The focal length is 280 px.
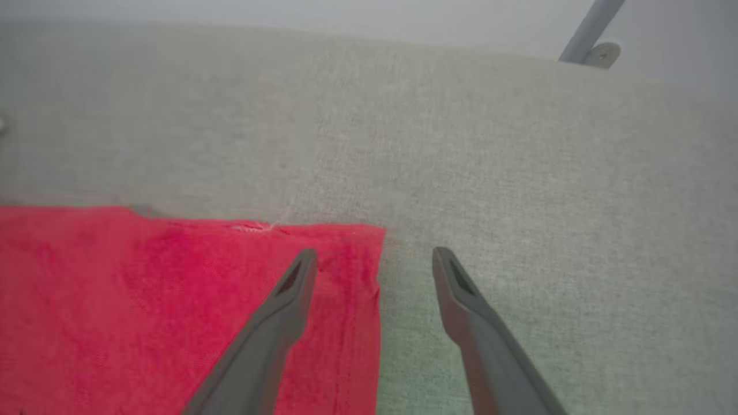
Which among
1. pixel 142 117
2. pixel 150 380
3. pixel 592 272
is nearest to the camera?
pixel 150 380

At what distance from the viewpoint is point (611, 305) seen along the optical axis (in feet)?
0.483

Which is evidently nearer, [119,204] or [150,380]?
[150,380]

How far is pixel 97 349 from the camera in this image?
128mm

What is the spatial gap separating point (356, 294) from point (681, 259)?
0.620 ft

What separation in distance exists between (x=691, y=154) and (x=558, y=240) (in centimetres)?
13.8

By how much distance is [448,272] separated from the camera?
9.5 centimetres

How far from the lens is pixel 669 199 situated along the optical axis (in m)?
0.175

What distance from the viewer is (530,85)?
0.717 ft

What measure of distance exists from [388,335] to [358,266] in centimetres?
3.7

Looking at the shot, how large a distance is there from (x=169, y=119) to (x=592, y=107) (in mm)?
310

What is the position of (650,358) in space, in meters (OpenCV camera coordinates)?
(0.142, 0.076, 0.137)

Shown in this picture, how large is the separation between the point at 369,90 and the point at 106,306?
0.204 metres

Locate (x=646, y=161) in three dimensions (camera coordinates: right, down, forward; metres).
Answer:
(0.188, -0.031, 0.187)

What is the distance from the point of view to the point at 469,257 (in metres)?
0.157

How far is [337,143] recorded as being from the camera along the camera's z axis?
19.0 cm

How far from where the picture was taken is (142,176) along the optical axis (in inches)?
7.06

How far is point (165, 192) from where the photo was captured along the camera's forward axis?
17.4cm

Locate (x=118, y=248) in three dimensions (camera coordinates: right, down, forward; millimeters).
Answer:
(-132, 22, 147)

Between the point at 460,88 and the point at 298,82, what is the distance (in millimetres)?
123

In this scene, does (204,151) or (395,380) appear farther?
(204,151)

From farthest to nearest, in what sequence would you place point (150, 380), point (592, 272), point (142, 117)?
point (142, 117) → point (592, 272) → point (150, 380)

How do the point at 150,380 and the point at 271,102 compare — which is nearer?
the point at 150,380
